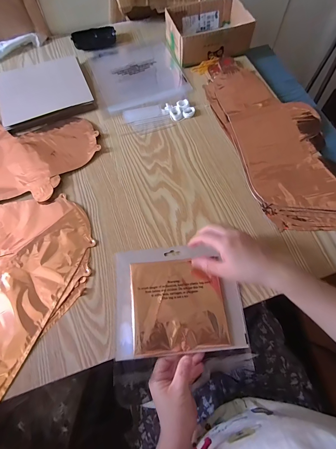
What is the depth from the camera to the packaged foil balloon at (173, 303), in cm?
40.2
